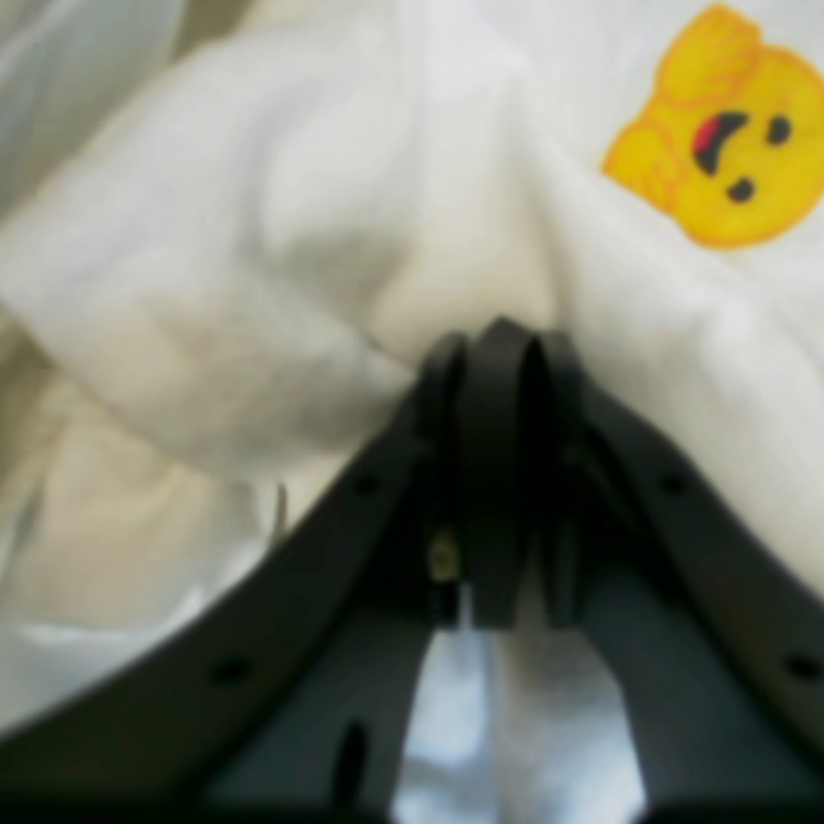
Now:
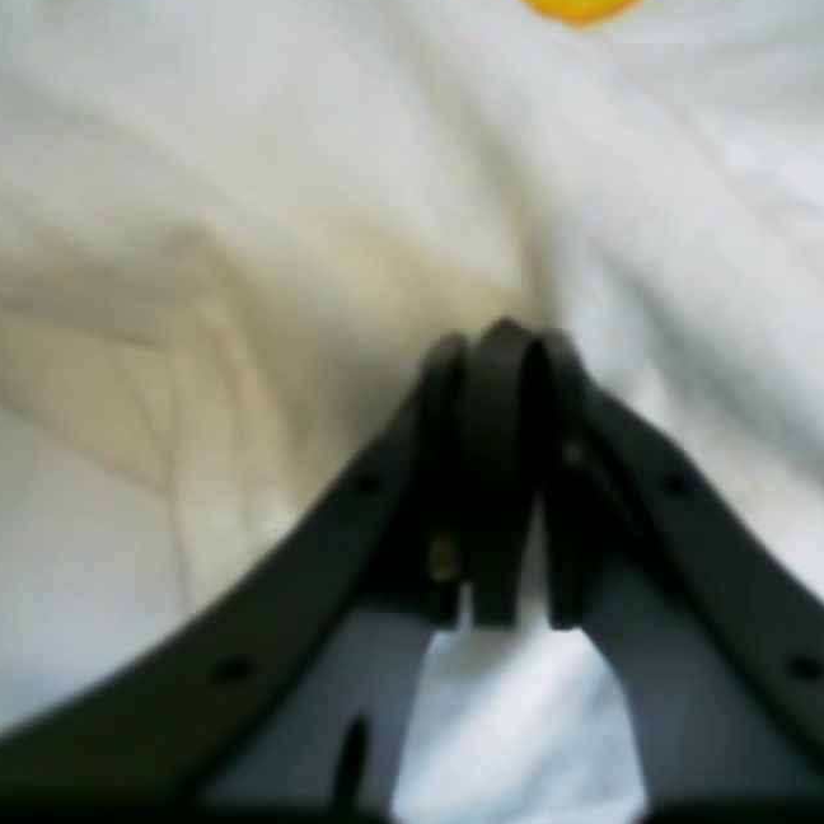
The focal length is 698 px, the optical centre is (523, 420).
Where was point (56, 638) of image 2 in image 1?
hidden
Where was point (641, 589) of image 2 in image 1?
on the gripper
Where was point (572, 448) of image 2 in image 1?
on the gripper
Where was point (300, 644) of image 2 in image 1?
on the gripper
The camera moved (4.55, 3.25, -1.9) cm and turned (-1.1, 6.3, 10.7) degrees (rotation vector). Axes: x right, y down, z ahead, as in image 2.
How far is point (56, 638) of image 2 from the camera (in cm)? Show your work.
Match in image 1: hidden, so can't triangulate
Depth: about 16.3 cm
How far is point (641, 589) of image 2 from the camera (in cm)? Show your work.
Match in image 1: it moves with the camera, so can't triangulate
Depth: about 8.1 cm
